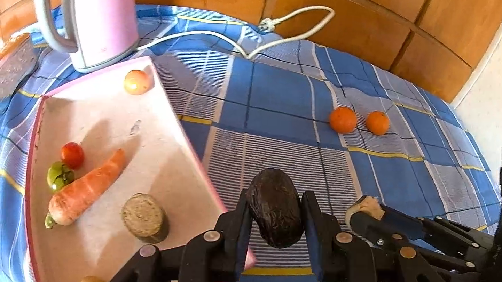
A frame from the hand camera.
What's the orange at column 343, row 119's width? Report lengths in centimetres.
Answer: 3.9 cm
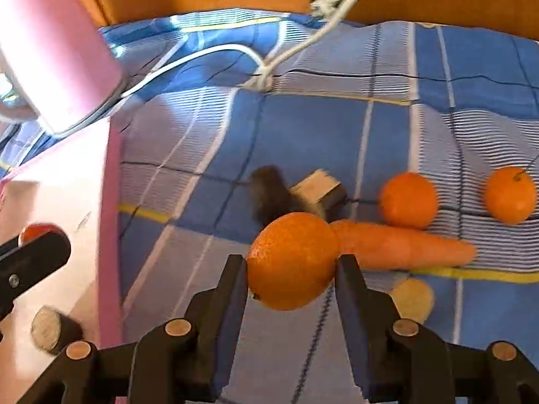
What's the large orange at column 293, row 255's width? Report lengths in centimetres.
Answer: 3.0 cm
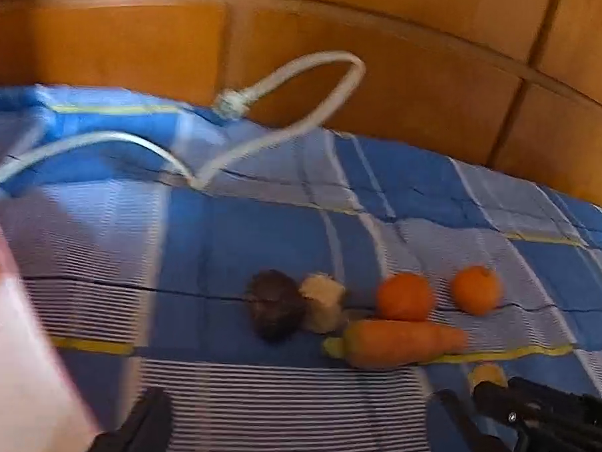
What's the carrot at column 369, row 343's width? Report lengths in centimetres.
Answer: 2.7 cm
